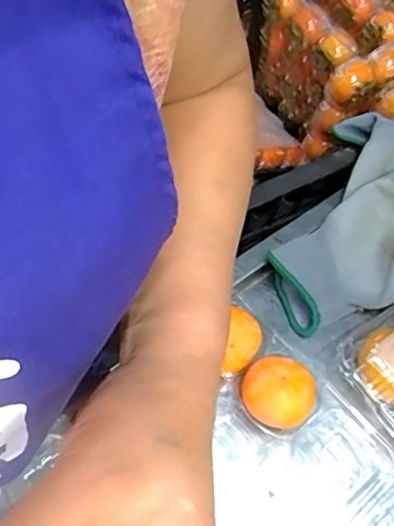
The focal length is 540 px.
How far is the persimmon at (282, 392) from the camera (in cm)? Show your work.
Endpoints: (239, 393), (316, 393)
Physical size ≈ 5.5 cm
Apparent size = 316 - 239 = 77 px
Depth = focal length · physical size / apparent size = 540 · 5.5 / 77 = 38.6 cm
